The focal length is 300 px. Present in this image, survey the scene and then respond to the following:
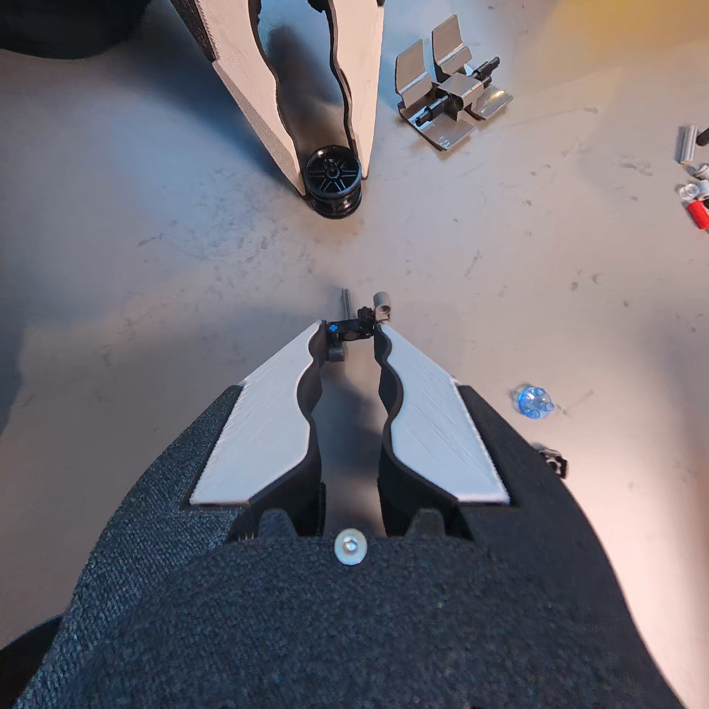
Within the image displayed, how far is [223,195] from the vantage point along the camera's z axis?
177 millimetres

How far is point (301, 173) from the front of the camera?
0.16 meters

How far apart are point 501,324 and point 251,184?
0.17 meters

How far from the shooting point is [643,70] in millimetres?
185

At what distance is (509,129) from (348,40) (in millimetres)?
109

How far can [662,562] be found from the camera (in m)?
0.14

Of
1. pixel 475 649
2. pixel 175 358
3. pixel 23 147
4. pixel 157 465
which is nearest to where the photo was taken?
pixel 475 649

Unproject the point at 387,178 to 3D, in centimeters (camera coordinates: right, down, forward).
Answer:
(2.0, -10.4, 17.6)

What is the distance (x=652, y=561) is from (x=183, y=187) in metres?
0.31

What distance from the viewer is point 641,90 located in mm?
182

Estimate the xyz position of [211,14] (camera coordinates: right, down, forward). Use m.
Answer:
(-0.057, -0.136, 0.119)

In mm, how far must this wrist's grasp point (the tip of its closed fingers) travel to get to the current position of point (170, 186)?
143

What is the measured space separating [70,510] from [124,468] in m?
0.03

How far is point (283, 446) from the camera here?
0.07 meters

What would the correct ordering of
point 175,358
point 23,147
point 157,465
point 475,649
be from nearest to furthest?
point 475,649 → point 157,465 → point 175,358 → point 23,147

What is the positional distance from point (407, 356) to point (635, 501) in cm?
13.6

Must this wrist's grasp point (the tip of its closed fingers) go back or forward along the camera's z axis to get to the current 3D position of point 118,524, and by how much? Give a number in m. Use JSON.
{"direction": "back", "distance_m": 0.095}

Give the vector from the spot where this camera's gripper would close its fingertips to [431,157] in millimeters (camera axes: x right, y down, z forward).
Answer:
(46, -104, 25)

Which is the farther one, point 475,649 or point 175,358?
point 175,358

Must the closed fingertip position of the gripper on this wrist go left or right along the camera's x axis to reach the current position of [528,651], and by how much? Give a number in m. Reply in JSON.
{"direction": "right", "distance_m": 0.024}

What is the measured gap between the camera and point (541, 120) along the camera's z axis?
0.18m

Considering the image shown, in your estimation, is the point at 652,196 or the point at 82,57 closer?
the point at 652,196

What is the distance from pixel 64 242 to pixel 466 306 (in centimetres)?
23.3

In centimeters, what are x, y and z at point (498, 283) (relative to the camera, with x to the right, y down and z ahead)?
(7.9, -3.9, 16.2)

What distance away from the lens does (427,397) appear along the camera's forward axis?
0.09m

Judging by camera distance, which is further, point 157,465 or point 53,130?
point 53,130

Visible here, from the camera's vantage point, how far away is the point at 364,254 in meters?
0.17
